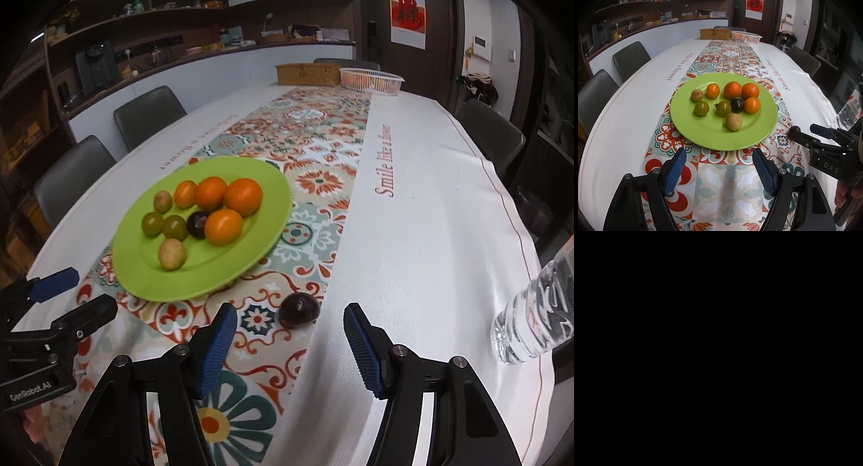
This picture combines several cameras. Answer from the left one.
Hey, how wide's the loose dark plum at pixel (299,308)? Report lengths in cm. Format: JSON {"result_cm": 3.1}
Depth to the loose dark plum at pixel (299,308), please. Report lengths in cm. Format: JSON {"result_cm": 14.3}
